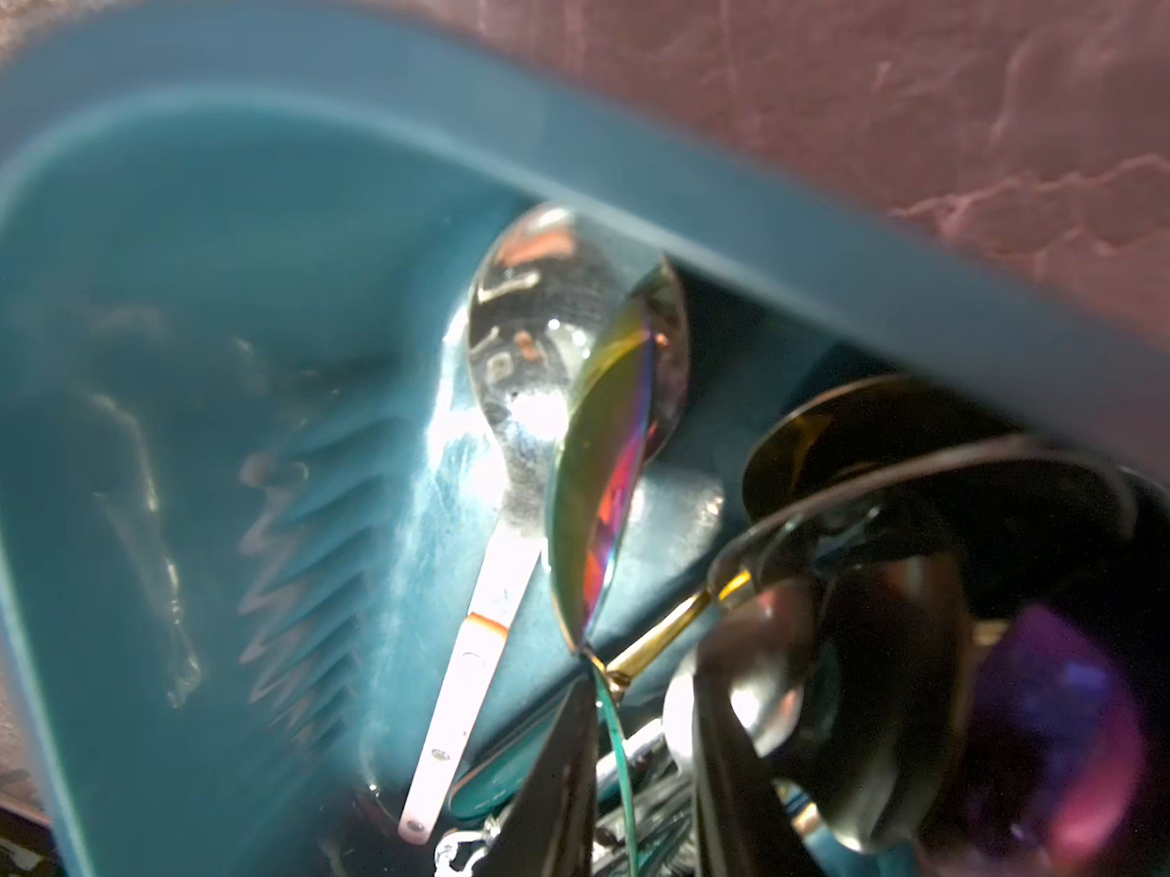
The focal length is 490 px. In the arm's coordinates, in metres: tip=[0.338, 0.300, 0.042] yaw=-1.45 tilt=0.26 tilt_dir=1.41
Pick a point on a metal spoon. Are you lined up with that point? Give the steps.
Metal spoon: pixel (537, 336)
Where the gripper would land: (666, 634)
Error right in the image: about -0.023 m
Error up in the image: about 0.064 m
Image right, in the arm's axes = (cos(yaw), sin(yaw)) = (cos(-1.45), sin(-1.45)) = (0.121, -0.993)
Image up, in the arm's axes = (-sin(yaw), cos(yaw)) = (0.993, 0.121)
Move = error right * image right + error up * image up = -0.023 * (0.121, -0.993) + 0.064 * (0.993, 0.121) = (0.061, 0.031) m
Goal = tip + move = (0.338, 0.300) + (0.061, 0.031) = (0.399, 0.331) m
Length of the move = sqrt(0.061^2 + 0.031^2) = 0.068 m
Lined up (within 0.02 m)? 0.068 >= 0.02, so no
